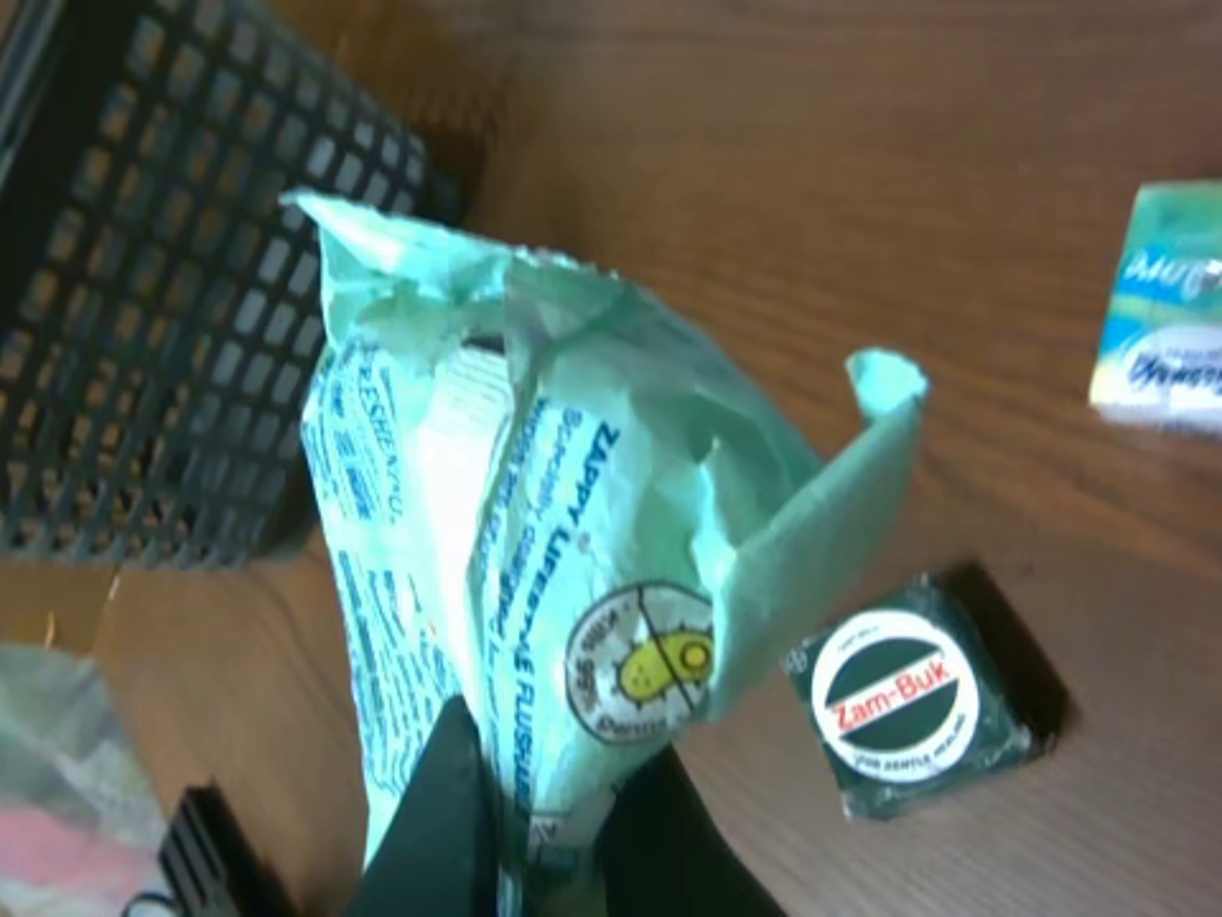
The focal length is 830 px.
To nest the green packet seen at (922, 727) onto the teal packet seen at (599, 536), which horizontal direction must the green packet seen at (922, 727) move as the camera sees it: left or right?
Left

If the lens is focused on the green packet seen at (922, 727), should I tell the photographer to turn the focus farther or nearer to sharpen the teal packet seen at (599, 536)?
Nearer

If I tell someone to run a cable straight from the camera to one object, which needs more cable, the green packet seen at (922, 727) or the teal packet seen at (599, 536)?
The green packet

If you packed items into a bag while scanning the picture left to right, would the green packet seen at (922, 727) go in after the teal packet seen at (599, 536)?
Yes

